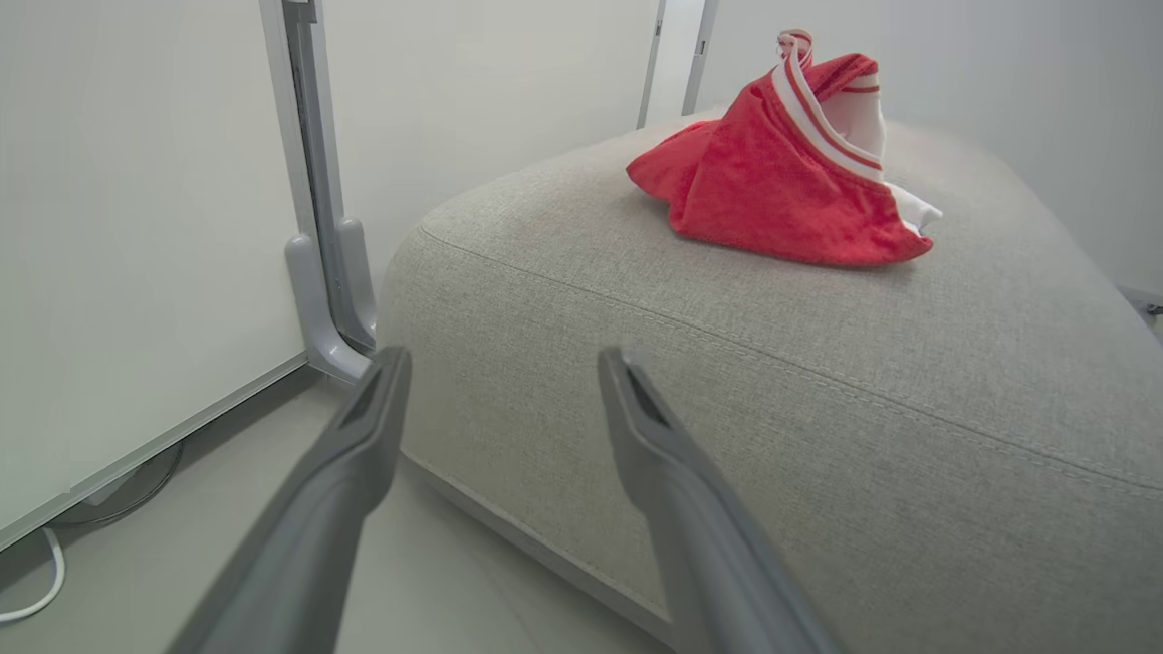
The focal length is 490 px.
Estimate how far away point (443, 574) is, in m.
0.49
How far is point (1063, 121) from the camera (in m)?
0.83
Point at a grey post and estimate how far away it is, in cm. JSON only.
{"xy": [324, 251], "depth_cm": 64.9}
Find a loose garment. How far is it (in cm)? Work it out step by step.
Pixel: (770, 191)
Edges: (734, 100), (878, 266)
Apparent span = √((878 - 734)² + (266 - 100)²) = 220 px
Actual span ≈ 13.2 cm
Depth = focal length × actual span / apparent span = 490 × 13.2 / 220 = 29.4 cm
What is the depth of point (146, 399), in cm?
50.0
